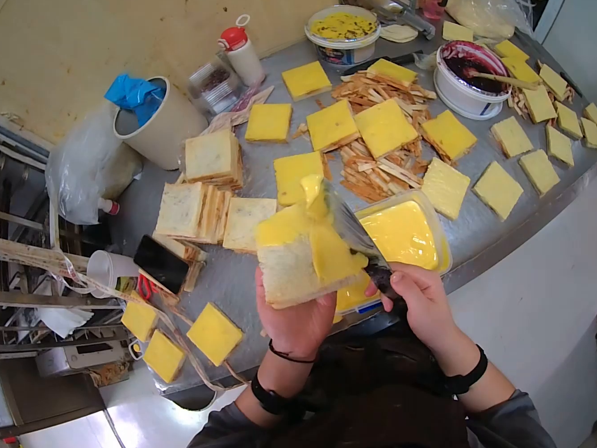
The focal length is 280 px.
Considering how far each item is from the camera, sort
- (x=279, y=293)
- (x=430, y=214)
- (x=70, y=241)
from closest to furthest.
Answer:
(x=279, y=293)
(x=430, y=214)
(x=70, y=241)

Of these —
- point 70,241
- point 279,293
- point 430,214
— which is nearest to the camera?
point 279,293

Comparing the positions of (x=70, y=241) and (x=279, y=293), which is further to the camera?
(x=70, y=241)

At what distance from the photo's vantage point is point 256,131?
62.6 centimetres

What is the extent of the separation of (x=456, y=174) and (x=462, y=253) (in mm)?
171

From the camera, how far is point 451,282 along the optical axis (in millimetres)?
499

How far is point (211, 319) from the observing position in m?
0.564

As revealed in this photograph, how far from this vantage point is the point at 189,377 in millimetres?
559

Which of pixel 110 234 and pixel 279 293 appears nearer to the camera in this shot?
pixel 279 293

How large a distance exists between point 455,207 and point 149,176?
81.0cm

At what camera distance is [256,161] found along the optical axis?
65.8 cm

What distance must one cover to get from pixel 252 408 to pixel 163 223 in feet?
1.306

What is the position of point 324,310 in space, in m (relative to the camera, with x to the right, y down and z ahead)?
(0.030, 0.098, 0.299)

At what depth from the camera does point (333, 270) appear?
0.271 metres

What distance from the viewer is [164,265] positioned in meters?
0.929

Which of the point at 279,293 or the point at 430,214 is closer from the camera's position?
the point at 279,293

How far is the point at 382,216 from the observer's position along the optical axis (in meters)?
0.526

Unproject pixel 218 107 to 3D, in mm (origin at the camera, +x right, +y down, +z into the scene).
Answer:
(-225, -336, 715)

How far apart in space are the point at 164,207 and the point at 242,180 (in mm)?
204

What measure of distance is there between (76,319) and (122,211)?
0.358 m

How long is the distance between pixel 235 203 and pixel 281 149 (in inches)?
7.25

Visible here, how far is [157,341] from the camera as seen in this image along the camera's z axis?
0.579m

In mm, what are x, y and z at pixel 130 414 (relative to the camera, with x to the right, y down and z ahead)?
(-1196, 1315, 1319)
